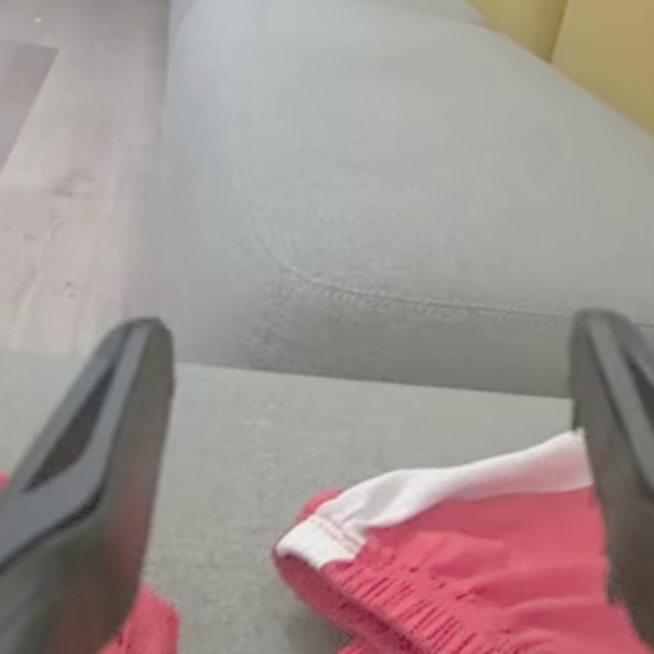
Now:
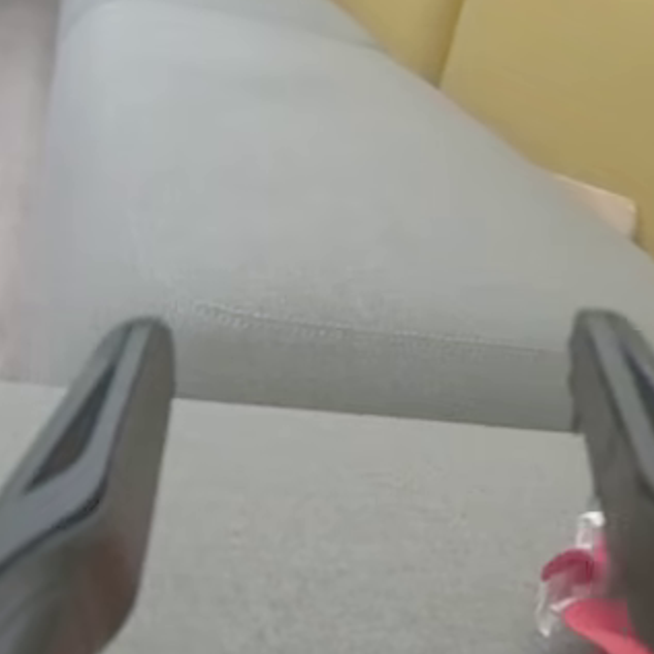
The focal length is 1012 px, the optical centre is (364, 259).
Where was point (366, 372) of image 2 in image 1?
[492, 350]
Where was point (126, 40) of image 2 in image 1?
[240, 24]
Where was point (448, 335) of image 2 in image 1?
[575, 312]
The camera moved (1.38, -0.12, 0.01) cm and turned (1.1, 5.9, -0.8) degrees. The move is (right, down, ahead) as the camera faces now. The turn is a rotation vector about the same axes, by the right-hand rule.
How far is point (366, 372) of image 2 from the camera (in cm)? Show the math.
Match in image 1: (492, 350)
Lens distortion: small
With the camera's turn undone = (492, 350) rotated by (-1.1, -5.9, 0.8) degrees = (386, 370)
Parallax in x = 386 - 366 = 20 px
Pixels from centre = 386 - 364 = 22 px
Depth = (focal length × move right - pixels from centre × move ahead) / parallax = (1012 × 1.38 - 22 × 0.01) / 20 = (1396.56 - 0.22) / 20 = 1396.34 / 20 = 69.8 cm
